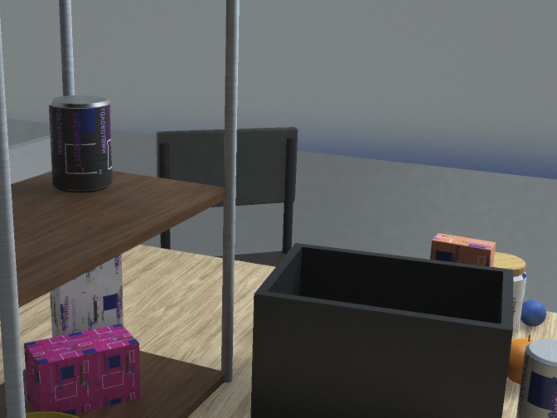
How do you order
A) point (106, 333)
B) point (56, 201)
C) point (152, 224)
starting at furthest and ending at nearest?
point (106, 333) → point (56, 201) → point (152, 224)

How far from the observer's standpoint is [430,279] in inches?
43.67

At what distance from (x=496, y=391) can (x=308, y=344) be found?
0.728 feet

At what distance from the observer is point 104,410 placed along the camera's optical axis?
101.1 cm

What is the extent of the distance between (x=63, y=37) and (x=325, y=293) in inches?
19.73

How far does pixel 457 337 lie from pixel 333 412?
18.3 centimetres

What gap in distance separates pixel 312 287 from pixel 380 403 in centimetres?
23.6

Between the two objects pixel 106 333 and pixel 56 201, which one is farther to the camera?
pixel 106 333

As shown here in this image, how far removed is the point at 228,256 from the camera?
106.0 cm

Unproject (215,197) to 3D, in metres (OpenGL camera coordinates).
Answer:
(-0.078, 0.014, -1.009)

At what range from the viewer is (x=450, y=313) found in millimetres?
1115

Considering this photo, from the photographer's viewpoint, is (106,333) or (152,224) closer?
(152,224)

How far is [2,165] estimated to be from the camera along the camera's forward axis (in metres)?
0.64

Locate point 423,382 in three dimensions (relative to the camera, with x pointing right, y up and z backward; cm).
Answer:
(16.9, -20.2, -94.9)

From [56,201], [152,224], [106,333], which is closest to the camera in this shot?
[152,224]

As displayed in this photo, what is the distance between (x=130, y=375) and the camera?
40.34 inches

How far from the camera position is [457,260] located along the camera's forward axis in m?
1.16

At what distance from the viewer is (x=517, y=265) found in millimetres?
1256

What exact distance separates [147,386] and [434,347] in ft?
1.26

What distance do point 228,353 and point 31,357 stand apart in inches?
10.27

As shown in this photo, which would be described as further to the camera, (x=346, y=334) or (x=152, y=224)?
(x=346, y=334)

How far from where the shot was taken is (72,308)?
1060 millimetres

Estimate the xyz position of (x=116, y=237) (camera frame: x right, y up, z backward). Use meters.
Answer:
(-0.168, -0.030, -0.841)
